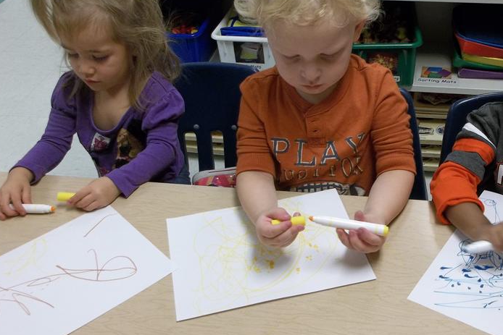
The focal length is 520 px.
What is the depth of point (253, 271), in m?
0.79
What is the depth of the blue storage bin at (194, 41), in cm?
186.6
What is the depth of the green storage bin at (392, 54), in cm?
172.2
